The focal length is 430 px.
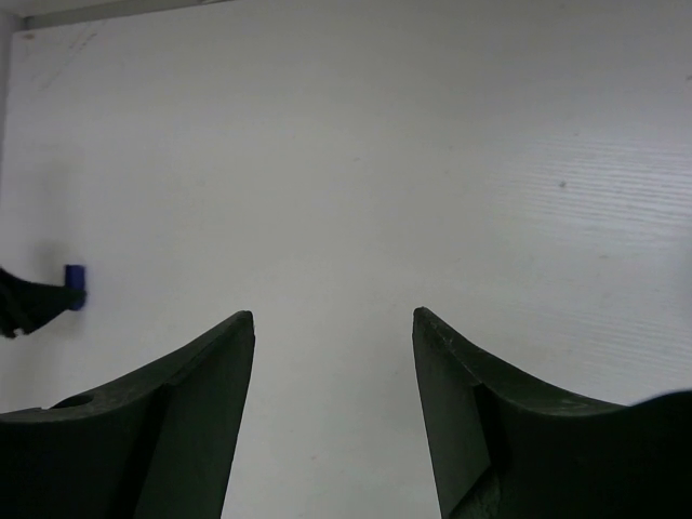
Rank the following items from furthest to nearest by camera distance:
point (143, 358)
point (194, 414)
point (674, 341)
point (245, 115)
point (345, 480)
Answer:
point (143, 358)
point (245, 115)
point (345, 480)
point (674, 341)
point (194, 414)

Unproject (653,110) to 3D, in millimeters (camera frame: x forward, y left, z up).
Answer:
(292, -211, 105)

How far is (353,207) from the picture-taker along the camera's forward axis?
39.8 centimetres

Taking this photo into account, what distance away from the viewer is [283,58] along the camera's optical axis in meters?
0.43

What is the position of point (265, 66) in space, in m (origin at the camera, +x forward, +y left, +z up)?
(0.444, 0.086, 0.205)

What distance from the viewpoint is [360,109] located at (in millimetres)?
394

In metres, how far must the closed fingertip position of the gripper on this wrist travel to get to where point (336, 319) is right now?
0.26

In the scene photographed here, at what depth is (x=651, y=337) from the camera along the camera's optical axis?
29.3 centimetres

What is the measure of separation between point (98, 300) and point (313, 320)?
0.34 meters

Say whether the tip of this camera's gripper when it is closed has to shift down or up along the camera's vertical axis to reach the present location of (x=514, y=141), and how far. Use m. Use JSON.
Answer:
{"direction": "up", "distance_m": 0.114}

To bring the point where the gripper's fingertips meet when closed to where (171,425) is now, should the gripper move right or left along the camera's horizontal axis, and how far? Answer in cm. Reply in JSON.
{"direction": "left", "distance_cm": 2.8}

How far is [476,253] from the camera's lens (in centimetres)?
34.7

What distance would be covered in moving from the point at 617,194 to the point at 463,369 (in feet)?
0.92

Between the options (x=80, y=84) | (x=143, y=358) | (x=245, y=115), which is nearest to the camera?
(x=245, y=115)

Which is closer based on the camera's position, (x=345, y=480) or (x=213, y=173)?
(x=345, y=480)

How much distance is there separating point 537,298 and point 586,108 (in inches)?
5.70

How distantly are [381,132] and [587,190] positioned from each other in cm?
17.6

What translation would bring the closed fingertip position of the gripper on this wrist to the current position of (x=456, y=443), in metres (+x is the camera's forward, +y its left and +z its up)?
(-0.058, -0.028, -0.020)

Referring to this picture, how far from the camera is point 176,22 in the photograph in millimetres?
503

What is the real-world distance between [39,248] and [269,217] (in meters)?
0.44

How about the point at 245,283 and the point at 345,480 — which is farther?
the point at 245,283

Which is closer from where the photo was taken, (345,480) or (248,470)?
(345,480)

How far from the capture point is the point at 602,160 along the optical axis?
1.003 feet

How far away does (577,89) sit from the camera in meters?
0.31

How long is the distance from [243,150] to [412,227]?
20.8 cm

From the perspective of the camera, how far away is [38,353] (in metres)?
0.65

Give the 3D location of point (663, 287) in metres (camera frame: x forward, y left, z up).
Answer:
(0.290, -0.216, -0.017)
